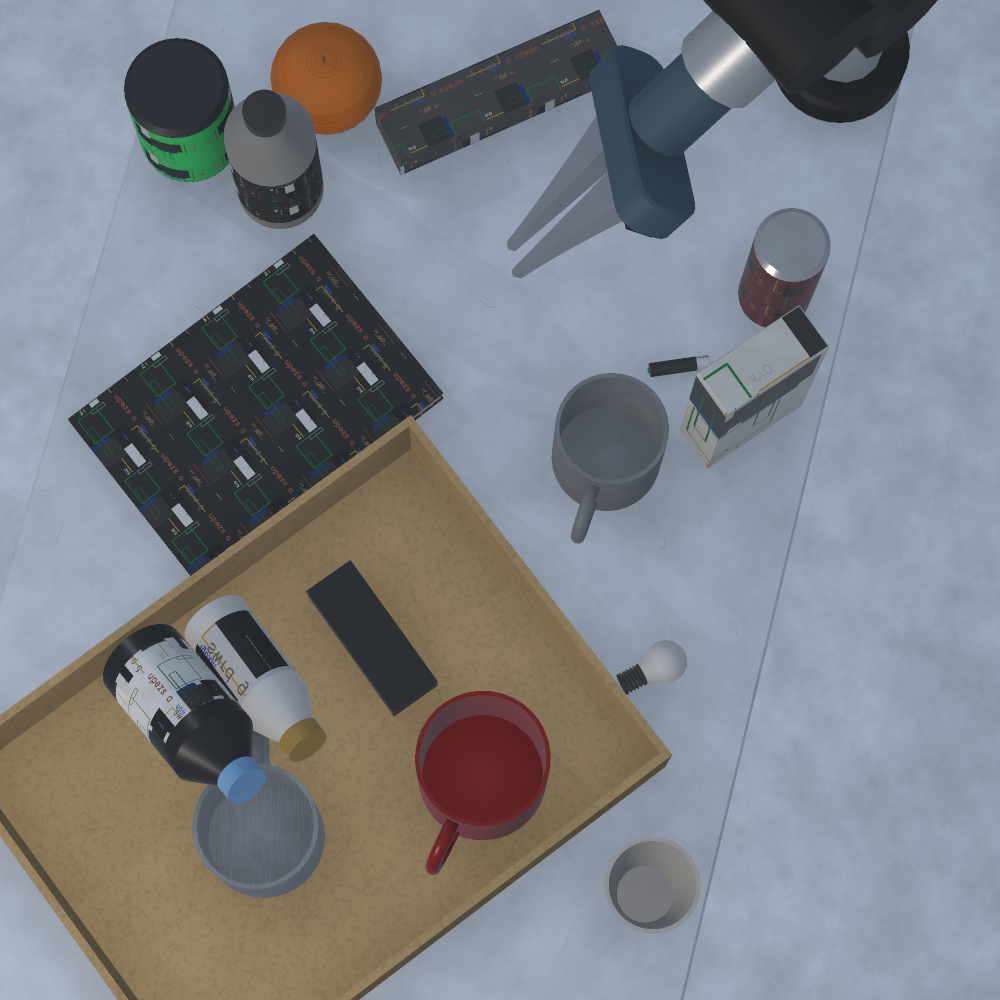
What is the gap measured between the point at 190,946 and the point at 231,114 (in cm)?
58.4

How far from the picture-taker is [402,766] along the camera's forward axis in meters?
2.06

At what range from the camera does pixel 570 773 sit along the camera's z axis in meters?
2.06

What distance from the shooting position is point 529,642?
2079mm

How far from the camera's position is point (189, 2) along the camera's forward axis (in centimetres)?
217.7

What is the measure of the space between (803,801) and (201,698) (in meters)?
0.90

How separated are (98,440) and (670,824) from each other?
0.49 m

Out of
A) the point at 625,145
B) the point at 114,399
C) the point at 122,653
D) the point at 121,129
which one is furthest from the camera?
the point at 121,129

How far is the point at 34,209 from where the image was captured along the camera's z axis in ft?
9.17

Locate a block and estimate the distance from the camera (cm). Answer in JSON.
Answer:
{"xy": [372, 638], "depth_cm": 205.2}

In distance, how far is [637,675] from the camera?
205.7 cm

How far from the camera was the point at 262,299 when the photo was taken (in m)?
2.11

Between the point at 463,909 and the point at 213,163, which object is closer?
the point at 463,909

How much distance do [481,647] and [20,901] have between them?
14.61 inches

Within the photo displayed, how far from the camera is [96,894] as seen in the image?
6.694 feet

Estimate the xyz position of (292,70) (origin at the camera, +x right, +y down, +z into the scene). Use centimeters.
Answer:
(-15.0, -31.0, 209.4)

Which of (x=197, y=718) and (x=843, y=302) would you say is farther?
(x=843, y=302)

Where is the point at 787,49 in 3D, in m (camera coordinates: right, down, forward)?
(0.172, -0.269, 1.731)
